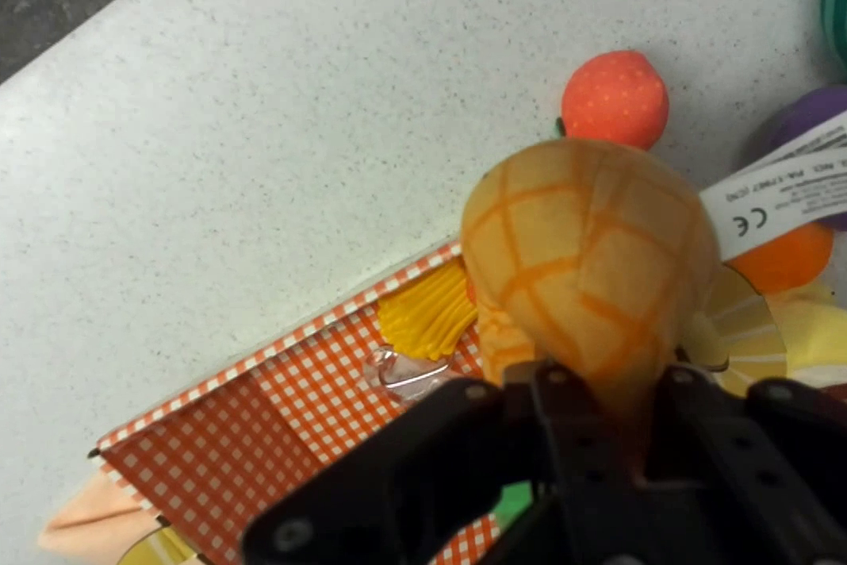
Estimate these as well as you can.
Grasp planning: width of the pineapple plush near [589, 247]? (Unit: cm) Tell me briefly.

Width-wise, the pineapple plush near [589, 247] comes in at 6.6 centimetres.

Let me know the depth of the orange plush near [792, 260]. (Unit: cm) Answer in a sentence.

The orange plush near [792, 260] appears at a camera distance of 30.6 centimetres.

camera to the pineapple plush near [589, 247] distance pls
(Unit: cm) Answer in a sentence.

The camera's distance to the pineapple plush near [589, 247] comes out to 13.5 centimetres.

